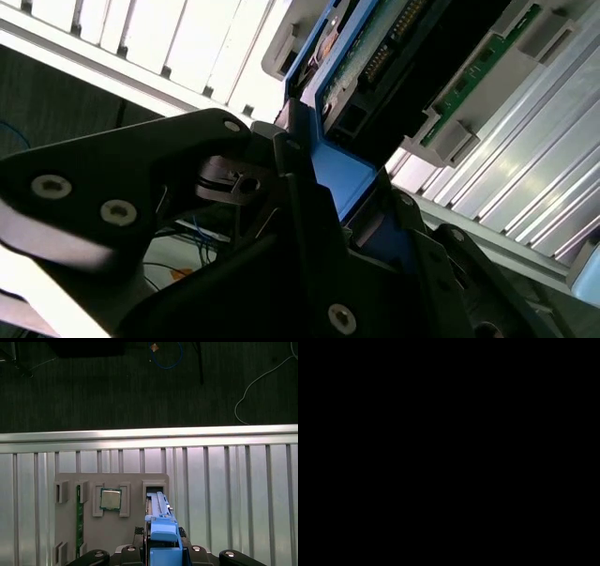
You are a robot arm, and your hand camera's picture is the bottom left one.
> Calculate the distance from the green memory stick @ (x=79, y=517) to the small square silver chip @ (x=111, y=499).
approx 6.1 cm
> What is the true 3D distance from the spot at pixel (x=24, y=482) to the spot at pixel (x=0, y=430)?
My estimate is 111.7 cm.
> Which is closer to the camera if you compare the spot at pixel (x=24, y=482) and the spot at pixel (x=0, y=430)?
The spot at pixel (x=24, y=482) sits closer.
